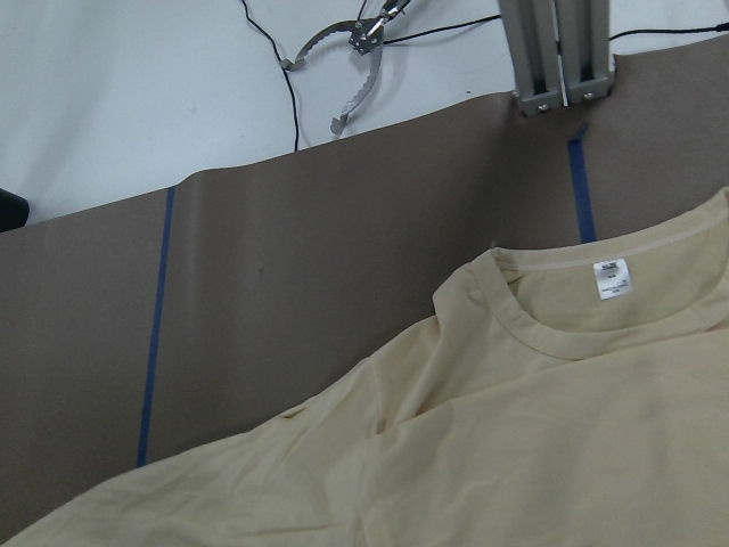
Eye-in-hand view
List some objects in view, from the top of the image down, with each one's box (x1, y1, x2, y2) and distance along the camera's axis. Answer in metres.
1. beige shirt: [7, 188, 729, 547], 0.344 m
2. black plastic object: [0, 189, 30, 232], 0.812 m

